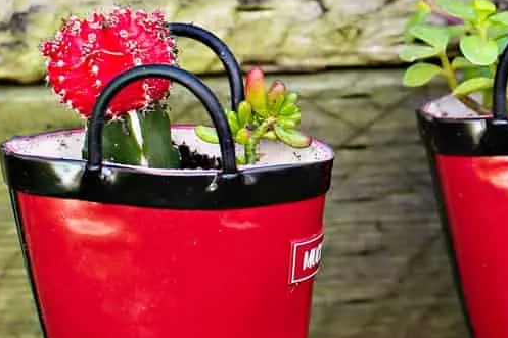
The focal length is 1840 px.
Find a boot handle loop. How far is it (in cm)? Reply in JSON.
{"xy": [172, 77], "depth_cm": 64.6}
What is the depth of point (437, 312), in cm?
84.8
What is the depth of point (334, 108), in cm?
80.5
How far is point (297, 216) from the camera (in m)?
0.67
